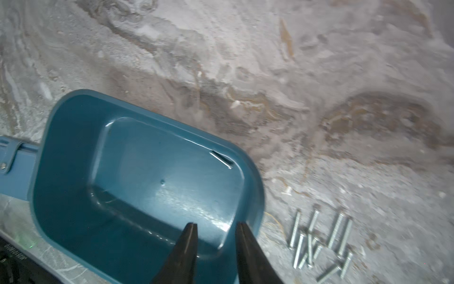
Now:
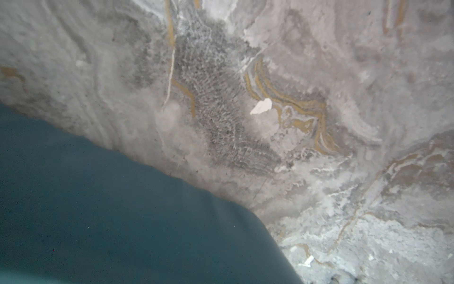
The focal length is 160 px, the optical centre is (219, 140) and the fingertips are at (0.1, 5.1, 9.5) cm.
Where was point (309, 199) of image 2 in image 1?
[274, 147]
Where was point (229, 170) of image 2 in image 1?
[226, 134]
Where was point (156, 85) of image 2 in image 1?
[194, 105]
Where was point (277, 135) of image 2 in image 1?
[245, 115]
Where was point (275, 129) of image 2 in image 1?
[243, 113]
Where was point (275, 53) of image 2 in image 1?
[235, 83]
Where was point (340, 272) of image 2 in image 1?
[318, 202]
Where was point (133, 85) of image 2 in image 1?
[186, 107]
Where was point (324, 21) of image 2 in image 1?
[253, 66]
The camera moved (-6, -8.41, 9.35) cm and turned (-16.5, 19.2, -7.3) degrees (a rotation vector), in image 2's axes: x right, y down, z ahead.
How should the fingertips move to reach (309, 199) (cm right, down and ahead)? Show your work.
Match in image 1: (274, 147)
Lens distortion: small
Without the rotation = (274, 147) rotated by (16.5, -19.2, 7.3) degrees = (220, 104)
Parallax in y = 104 - 199 = -95 px
Pixels from centre = 104 - 140 = -36 px
Depth = (focal length * move down - pixels from centre * move ahead) / parallax = (160 * (-8.41) - (-36) * 9.35) / (-95) = (-1345.6 - (-336.6)) / (-95) = -1009 / (-95) = 10.6 cm
Right of the camera ~ 6.0 cm
Down from the camera ~ 3.7 cm
From the fingertips = (right, down, depth) - fingertips = (6.0, 3.7, 10.6) - (0.1, 5.1, 9.5) = (5.9, -1.4, 1.1) cm
Between the fingers? no
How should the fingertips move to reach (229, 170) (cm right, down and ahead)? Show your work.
Match in image 1: (226, 134)
Lens distortion: small
Without the rotation = (226, 134) rotated by (16.5, -19.2, 7.3) degrees = (174, 82)
Parallax in y = 82 - 170 = -88 px
Pixels from centre = 82 - 140 = -58 px
Depth = (focal length * move down - pixels from centre * move ahead) / parallax = (160 * (-8.41) - (-58) * 9.35) / (-88) = (-1345.6 - (-542.3)) / (-88) = -803.3 / (-88) = 9.1 cm
Right of the camera = (x - centre x) * depth / focal length = (229 - 219) * 9.1 / 160 = 0.6 cm
Down from the camera = (y - centre y) * depth / focal length = (170 - 140) * 9.1 / 160 = 1.7 cm
From the fingertips = (right, down, depth) - fingertips = (0.6, 1.7, 9.1) - (0.1, 5.1, 9.5) = (0.5, -3.4, -0.4) cm
Between the fingers? no
